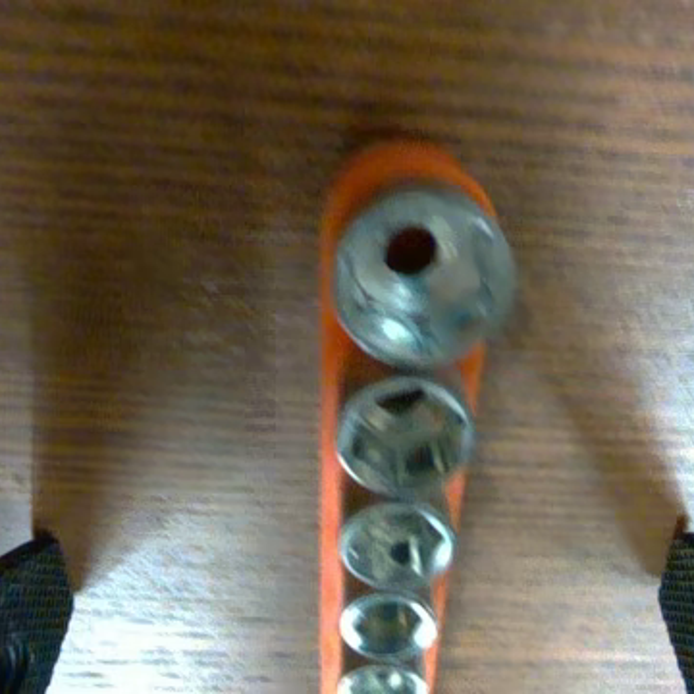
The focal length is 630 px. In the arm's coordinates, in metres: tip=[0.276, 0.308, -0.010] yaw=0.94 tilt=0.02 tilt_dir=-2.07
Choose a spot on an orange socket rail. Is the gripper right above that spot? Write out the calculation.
Orange socket rail: at (396, 162)
Spot straight below the gripper: (363, 569)
Offset right in the picture: about 0.004 m
Offset up in the picture: about 0.061 m
Picture right, in the arm's axes = (cos(yaw), sin(yaw)) = (cos(0.94), sin(0.94)) = (0.590, 0.808)
Picture up, in the arm's axes = (-sin(yaw), cos(yaw)) = (-0.808, 0.590)
Move = offset right * picture right + offset up * picture up = 0.004 * (0.590, 0.808) + 0.061 * (-0.808, 0.590) = (-0.047, 0.039) m
Target = tip + move = (0.276, 0.308) + (-0.047, 0.039) = (0.229, 0.347) m
Distance to move = sqrt((-0.047)^2 + 0.039^2) = 0.061 m
Lined up (within 0.02 m)? 0.061 >= 0.02, so no
